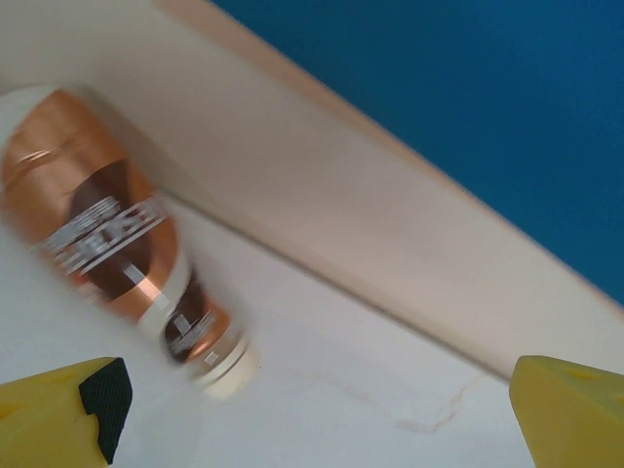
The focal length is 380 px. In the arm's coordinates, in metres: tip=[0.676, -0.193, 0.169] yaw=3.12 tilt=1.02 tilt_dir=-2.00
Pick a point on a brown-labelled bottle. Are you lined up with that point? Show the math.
Brown-labelled bottle: pixel (126, 250)
Going straight down, the gripper lands at: (175, 399)
Error right in the image: about -0.041 m
Error up in the image: about 0.056 m
Image right, in the arm's axes = (cos(yaw), sin(yaw)) = (cos(3.12), sin(3.12)) = (-1.000, 0.022)
Image up, in the arm's axes = (-sin(yaw), cos(yaw)) = (-0.022, -1.000)
Move = error right * image right + error up * image up = -0.041 * (-1.000, 0.022) + 0.056 * (-0.022, -1.000) = (0.040, -0.057) m
Goal = tip + move = (0.676, -0.193) + (0.040, -0.057) = (0.716, -0.250) m
Distance to move = sqrt(0.040^2 + (-0.057)^2) = 0.070 m
Lined up (within 0.02 m)? 0.070 >= 0.02, so no
